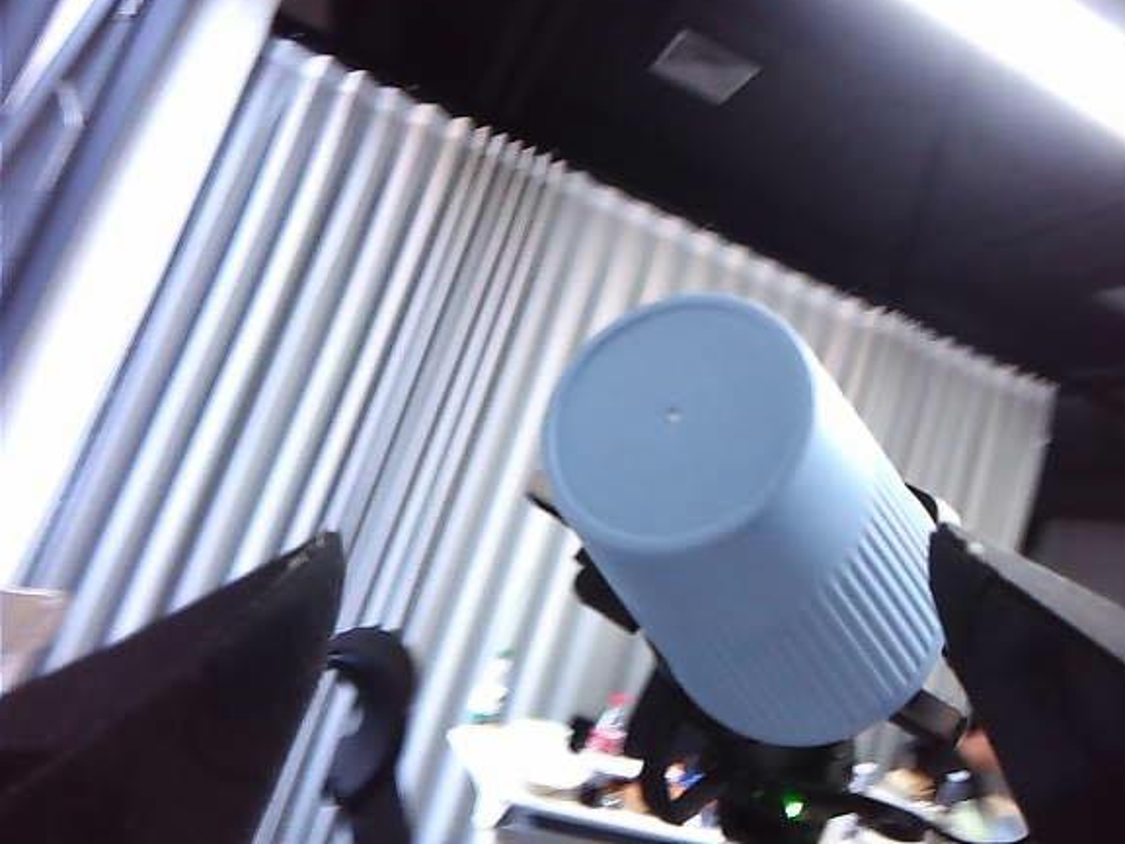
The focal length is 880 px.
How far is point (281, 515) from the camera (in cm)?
266.0
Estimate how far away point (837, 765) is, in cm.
34.0
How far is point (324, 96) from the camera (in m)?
2.815
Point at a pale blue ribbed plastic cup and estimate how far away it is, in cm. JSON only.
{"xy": [722, 482], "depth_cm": 19.9}
